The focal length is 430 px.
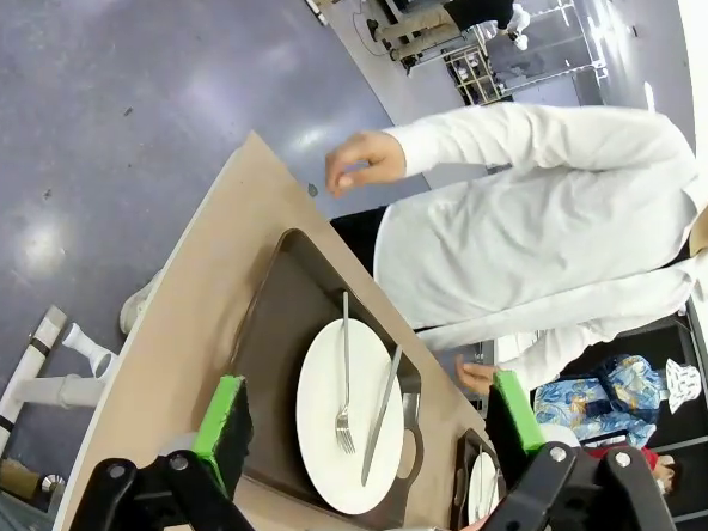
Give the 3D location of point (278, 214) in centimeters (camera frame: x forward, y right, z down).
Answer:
(53.8, -9.6, -6.4)

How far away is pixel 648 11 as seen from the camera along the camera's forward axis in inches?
121.89

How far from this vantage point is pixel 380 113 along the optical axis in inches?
127.84

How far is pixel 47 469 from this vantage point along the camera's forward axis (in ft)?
2.635

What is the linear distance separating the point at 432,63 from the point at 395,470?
5734 mm

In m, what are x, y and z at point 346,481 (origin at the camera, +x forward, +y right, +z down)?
(0.502, -0.011, 0.272)

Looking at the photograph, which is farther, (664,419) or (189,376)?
(664,419)

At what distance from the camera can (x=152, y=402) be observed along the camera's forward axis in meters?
0.326

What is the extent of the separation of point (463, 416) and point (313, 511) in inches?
22.32

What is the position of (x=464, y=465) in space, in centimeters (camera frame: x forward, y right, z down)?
(85.4, 23.9, 43.6)

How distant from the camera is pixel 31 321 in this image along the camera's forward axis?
883 mm

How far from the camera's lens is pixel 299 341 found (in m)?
0.513

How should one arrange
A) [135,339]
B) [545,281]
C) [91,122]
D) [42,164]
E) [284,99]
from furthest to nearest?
1. [284,99]
2. [91,122]
3. [42,164]
4. [545,281]
5. [135,339]

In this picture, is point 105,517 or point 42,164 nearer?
point 105,517

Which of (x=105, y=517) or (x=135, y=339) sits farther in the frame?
(x=135, y=339)

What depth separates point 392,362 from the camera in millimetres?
668

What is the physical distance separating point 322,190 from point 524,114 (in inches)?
66.30

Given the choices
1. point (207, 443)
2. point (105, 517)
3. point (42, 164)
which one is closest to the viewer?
point (105, 517)

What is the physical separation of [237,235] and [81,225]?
0.886 m

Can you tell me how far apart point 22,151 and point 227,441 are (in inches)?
49.29

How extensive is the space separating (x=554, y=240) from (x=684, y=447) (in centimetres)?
356.0

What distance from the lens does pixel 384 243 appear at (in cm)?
89.3

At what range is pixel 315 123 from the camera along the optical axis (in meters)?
2.339
